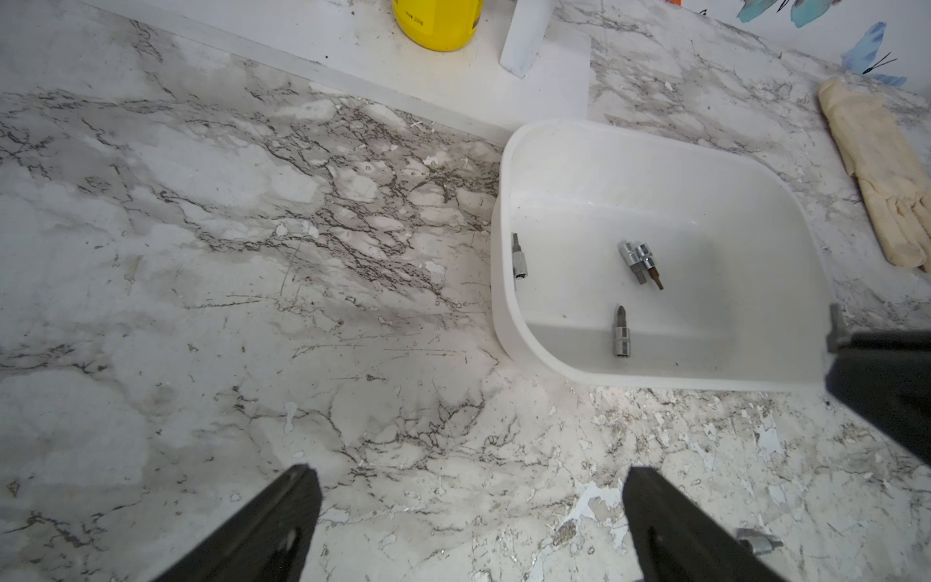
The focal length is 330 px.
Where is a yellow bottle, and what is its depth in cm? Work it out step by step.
Position in the image: (438, 23)
Edge pixels: (399, 25), (476, 25)
Size in pixels = 476 − 399 = 77 px
Physical size ≈ 6.2 cm
Distance = focal length × physical size ÷ size in pixels = 330 × 6.2 ÷ 77 = 26.6 cm
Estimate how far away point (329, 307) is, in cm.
21.0
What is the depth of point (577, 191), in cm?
26.9
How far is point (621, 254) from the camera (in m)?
0.274
